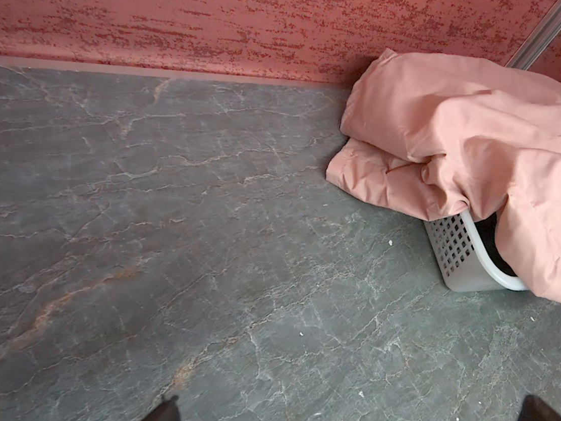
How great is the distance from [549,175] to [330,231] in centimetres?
24.7

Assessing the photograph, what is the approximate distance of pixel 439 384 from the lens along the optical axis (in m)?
0.34

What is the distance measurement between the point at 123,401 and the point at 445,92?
0.44 meters

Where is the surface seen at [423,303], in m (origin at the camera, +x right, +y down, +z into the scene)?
(0.177, 0.107, 0.392)

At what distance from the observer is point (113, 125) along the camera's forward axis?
1.400 ft

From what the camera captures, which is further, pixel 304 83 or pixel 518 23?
pixel 518 23

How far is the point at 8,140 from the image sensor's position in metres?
0.39

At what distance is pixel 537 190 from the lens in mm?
301

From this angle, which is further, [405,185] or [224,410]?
[405,185]

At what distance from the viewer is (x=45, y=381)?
11.23 inches

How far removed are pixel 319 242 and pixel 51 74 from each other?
13.58 inches

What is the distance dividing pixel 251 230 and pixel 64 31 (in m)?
0.31

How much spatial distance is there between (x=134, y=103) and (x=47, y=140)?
0.10 meters

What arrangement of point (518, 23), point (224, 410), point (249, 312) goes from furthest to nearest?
point (518, 23)
point (249, 312)
point (224, 410)

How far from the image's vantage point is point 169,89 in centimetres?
47.9

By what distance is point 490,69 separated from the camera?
1.508 feet

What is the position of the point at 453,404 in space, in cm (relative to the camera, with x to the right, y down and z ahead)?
(18.7, 19.6, 33.2)

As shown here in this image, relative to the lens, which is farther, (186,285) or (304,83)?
(304,83)

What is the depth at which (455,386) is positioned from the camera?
34.3cm

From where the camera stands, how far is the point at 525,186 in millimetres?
303

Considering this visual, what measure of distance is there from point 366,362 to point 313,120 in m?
0.33

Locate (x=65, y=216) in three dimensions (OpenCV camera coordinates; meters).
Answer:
(-0.189, 0.006, 0.357)

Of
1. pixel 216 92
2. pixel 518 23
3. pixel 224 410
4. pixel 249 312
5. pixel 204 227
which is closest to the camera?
pixel 224 410
